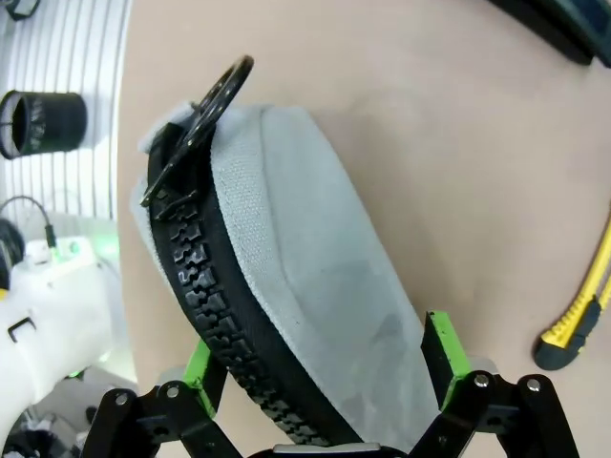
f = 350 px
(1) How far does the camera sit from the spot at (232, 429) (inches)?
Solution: approx. 9.7 inches
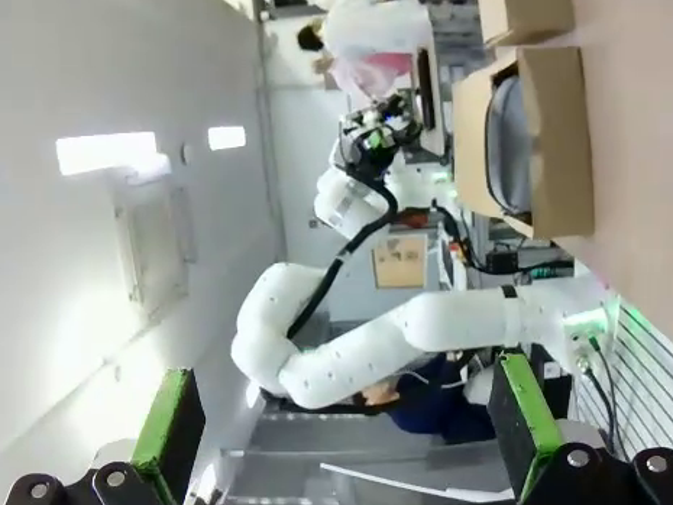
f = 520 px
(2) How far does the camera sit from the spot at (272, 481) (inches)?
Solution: approx. 155.4 inches
